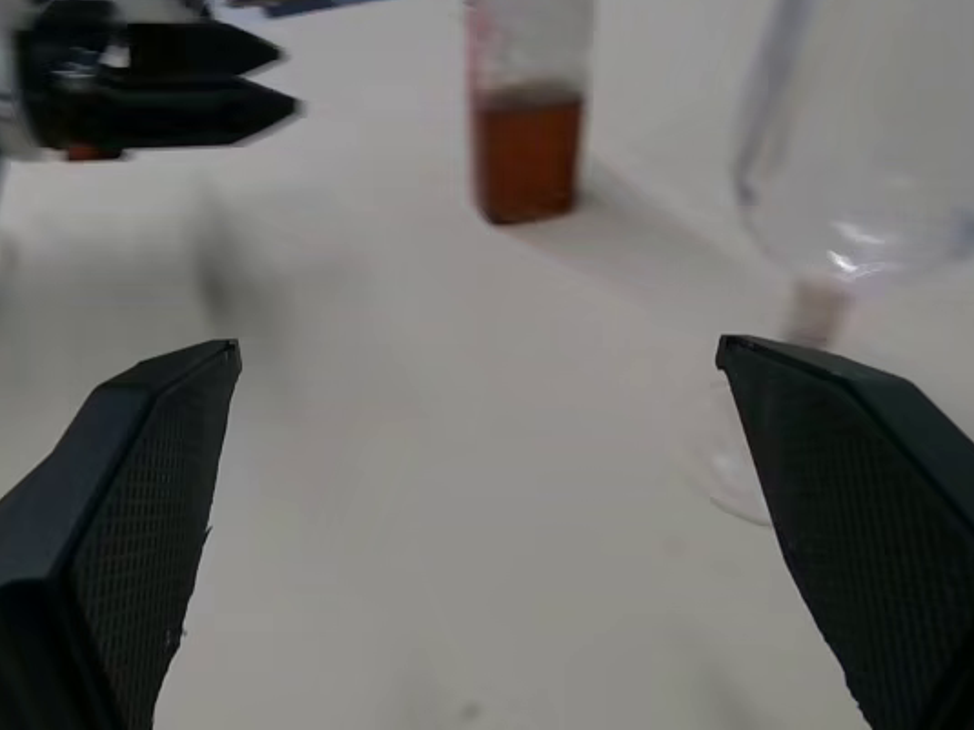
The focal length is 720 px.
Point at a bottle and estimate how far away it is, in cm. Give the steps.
Location: (527, 59)
Opposite edges: (466, 54), (588, 54)
Apparent size = 588 - 466 = 122 px
Physical size ≈ 5.6 cm
Distance from the camera = focal length · physical size / apparent size = 720 · 5.6 / 122 = 33.0 cm
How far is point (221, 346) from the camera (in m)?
0.10
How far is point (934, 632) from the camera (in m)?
0.06
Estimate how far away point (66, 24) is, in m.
0.27
